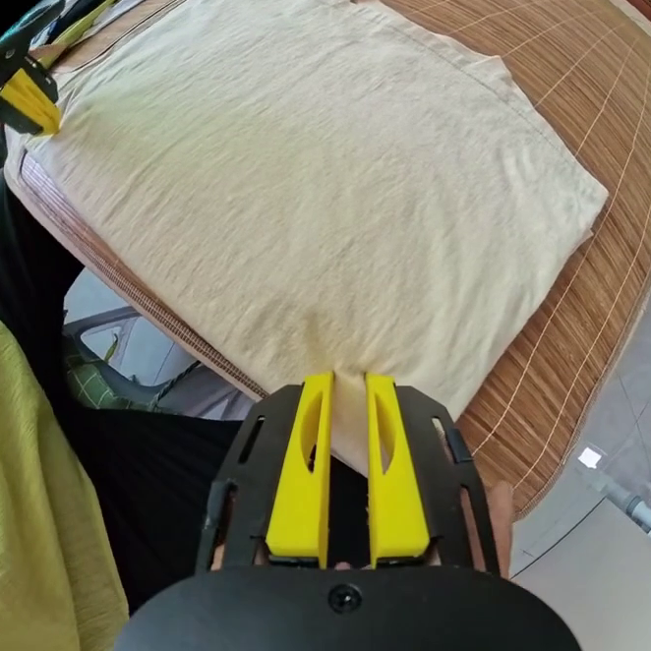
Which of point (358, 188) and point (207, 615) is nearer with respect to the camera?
point (207, 615)

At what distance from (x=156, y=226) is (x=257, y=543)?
214 mm

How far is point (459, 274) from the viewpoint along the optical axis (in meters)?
0.190

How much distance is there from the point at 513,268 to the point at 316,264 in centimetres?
15.8

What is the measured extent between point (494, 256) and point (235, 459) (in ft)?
0.737

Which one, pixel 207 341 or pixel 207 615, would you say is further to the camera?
pixel 207 341

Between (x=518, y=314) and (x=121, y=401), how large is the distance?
450 mm

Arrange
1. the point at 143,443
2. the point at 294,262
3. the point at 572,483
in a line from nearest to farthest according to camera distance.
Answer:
the point at 294,262
the point at 143,443
the point at 572,483

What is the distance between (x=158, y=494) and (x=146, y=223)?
242 mm

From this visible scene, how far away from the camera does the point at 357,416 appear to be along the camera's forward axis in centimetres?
17.6

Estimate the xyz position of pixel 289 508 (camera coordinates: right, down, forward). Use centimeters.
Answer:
(-1.0, 4.6, 5.9)

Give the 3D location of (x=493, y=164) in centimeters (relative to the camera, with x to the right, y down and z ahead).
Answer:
(14.5, -15.6, 20.6)

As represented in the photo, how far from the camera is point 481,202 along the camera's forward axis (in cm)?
20.3

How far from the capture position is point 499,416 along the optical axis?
0.192 metres

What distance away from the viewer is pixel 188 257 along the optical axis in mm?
182

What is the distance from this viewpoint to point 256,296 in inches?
7.05

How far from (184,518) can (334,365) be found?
0.213m

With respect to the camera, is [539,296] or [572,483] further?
[572,483]

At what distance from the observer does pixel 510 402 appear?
19.5cm

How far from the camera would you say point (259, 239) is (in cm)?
18.4

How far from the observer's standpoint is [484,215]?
20.2cm

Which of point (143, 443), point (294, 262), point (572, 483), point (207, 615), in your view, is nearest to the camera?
point (207, 615)

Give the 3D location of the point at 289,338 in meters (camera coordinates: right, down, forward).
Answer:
(-0.023, 0.008, 0.178)
